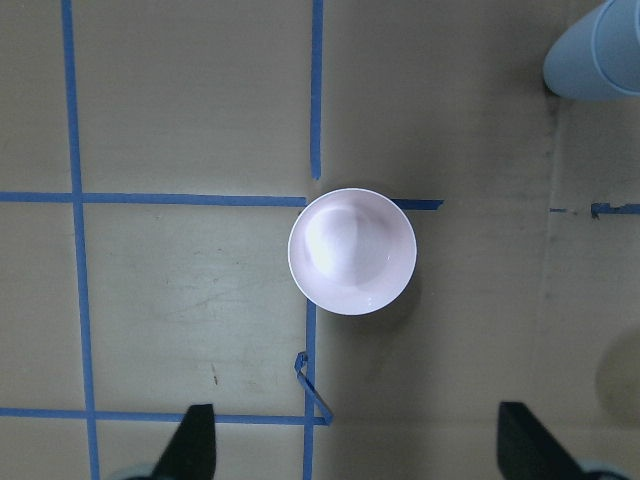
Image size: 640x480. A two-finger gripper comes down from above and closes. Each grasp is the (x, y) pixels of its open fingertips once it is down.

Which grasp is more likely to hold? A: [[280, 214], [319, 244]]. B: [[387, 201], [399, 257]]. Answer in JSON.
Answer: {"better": "A", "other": "too_narrow"}

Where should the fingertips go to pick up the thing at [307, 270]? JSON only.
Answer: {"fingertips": [[366, 241], [420, 218]]}

